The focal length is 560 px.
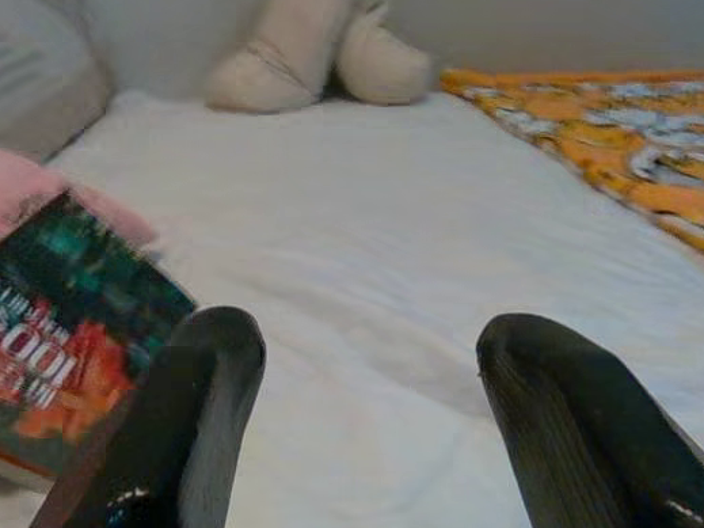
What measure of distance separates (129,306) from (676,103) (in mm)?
1155

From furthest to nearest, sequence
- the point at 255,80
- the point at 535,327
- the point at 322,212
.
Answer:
1. the point at 255,80
2. the point at 322,212
3. the point at 535,327

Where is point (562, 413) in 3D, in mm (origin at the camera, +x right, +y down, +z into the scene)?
(27, 20, 73)

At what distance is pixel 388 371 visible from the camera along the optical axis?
0.41 metres

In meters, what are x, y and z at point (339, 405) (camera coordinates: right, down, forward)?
(-0.009, 0.096, 0.375)

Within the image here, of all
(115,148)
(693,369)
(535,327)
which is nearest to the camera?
(535,327)

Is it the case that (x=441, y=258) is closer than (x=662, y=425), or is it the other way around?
(x=662, y=425)

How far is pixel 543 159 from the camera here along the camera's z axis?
86.4 centimetres

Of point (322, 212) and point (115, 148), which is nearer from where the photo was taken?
point (322, 212)

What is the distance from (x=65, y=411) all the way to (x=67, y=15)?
38.01 inches

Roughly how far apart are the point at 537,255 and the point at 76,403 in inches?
17.92

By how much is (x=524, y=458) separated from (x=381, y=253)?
19.52 inches

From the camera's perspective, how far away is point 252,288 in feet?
1.67

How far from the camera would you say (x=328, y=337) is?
0.44m

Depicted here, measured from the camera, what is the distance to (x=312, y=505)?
30.7cm

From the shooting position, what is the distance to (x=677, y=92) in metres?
1.23

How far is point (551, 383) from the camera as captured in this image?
7.7 cm

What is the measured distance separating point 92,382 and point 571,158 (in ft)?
2.43

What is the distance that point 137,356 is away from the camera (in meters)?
0.37

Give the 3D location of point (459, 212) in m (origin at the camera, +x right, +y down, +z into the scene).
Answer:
(0.130, -0.062, 0.687)

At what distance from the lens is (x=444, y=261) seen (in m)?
0.57

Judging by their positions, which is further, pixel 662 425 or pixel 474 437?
pixel 474 437

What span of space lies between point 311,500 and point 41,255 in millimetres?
236
